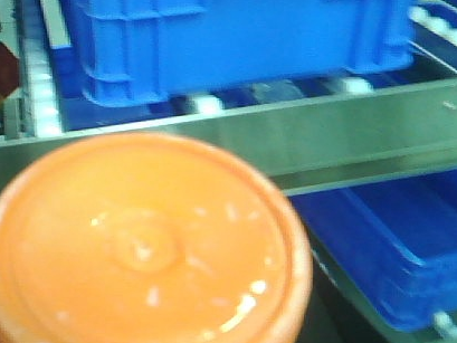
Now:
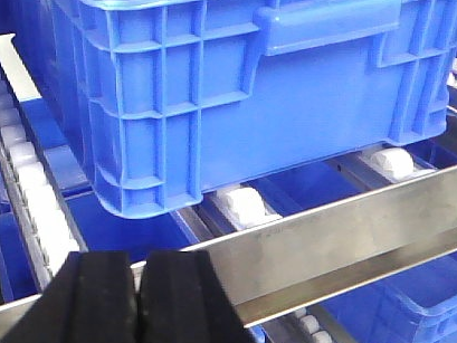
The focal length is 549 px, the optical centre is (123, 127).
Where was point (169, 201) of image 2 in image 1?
[138, 96]
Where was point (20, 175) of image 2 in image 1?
[29, 73]
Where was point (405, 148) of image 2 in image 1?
[365, 77]
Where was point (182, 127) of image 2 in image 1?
[149, 32]
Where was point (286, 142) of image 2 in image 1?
[246, 57]
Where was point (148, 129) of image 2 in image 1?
[117, 29]
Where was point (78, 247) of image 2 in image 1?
[59, 124]
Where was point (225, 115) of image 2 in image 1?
[186, 25]
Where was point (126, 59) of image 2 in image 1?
out of view
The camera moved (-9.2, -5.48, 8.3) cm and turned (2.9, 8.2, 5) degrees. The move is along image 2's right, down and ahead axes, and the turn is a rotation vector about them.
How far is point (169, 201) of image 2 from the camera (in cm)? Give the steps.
In image 1: (138, 96)
Lens distortion: small
Without the rotation = (138, 96) rotated by (-2.9, -8.2, -5) degrees = (58, 126)
Parallax in x = 58 - 169 = -111 px
Pixels from centre = 58 - 123 = -65 px
Depth = (focal length * move right - pixels from centre * move ahead) / parallax = (549 * (-9.2) - (-65) * 8.3) / (-111) = (-5050.8 - (-539.5)) / (-111) = -4511.3 / (-111) = 40.6 cm
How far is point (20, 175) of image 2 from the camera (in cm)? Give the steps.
In image 1: (29, 73)
Lens distortion: small
Without the rotation = (29, 73) rotated by (-2.9, -8.2, -5) degrees = (-57, 112)
Parallax in x = -57 - 20 = -77 px
Pixels from centre = -57 - 123 = -180 px
Depth = (focal length * move right - pixels from centre * move ahead) / parallax = (549 * (-9.2) - (-180) * 8.3) / (-77) = (-5050.8 - (-1494)) / (-77) = -3556.8 / (-77) = 46.2 cm
